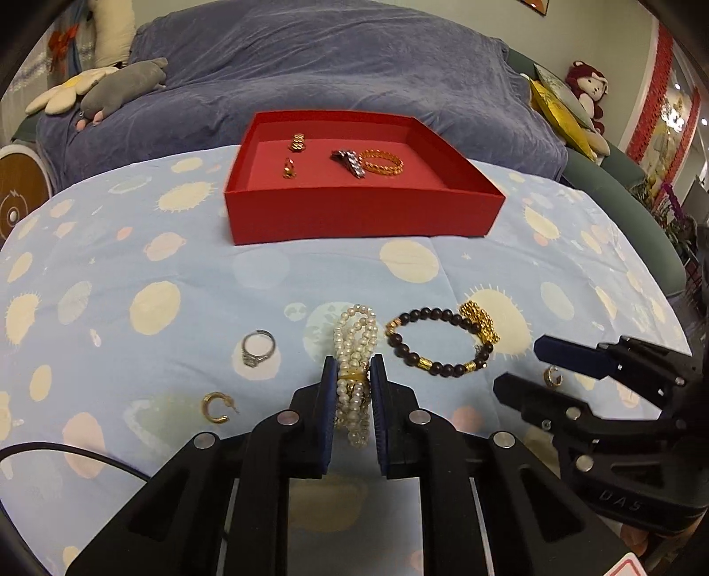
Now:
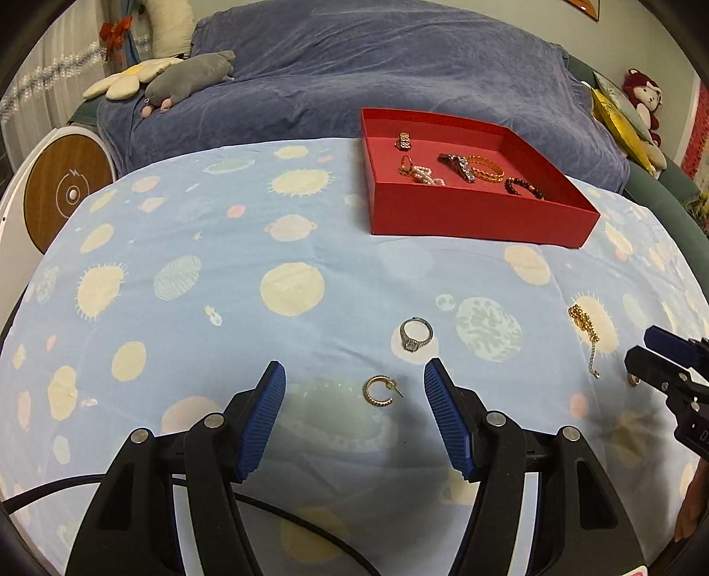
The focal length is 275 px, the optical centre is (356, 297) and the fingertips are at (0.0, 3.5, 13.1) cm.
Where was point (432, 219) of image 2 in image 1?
[297, 223]
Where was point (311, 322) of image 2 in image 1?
[164, 340]
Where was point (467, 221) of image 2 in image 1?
[339, 220]
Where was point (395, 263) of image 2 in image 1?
[248, 274]
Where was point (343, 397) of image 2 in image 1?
[185, 413]
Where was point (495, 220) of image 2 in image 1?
[373, 216]
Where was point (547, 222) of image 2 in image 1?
[440, 211]
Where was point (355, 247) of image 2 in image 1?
[214, 260]
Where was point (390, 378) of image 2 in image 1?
[227, 395]
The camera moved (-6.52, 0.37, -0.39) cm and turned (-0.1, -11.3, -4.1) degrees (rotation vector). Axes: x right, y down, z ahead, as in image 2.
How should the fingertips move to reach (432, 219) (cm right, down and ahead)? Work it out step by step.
In image 1: (297, 223)
Lens distortion: too large to triangulate
Estimated depth ≈ 20.5 cm
Right of the camera ≈ 6.0 cm
Down from the camera ≈ -6.1 cm
From the fingertips = (right, down, depth) − fingertips = (6.0, -6.1, 20.5) − (0.0, 3.5, 13.1) = (6.0, -9.6, 7.4) cm
Would the fingertips close on that exact spot? no
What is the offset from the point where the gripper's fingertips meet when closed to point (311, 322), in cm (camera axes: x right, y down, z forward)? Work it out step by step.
In image 1: (164, 340)
Lens distortion: too large to triangulate
Estimated depth ≈ 16.6 cm
Right of the camera = (x − centre x) × depth ÷ focal length = (311 − 356) × 16.6 ÷ 275 = -2.7 cm
Down from the camera = (y − centre y) × depth ÷ focal length = (322 − 297) × 16.6 ÷ 275 = 1.5 cm
From the fingertips = (right, down, depth) − fingertips = (-2.7, 1.5, 16.6) − (0.0, 3.5, 13.1) = (-2.7, -2.0, 3.5) cm
Would the fingertips close on that exact spot? no
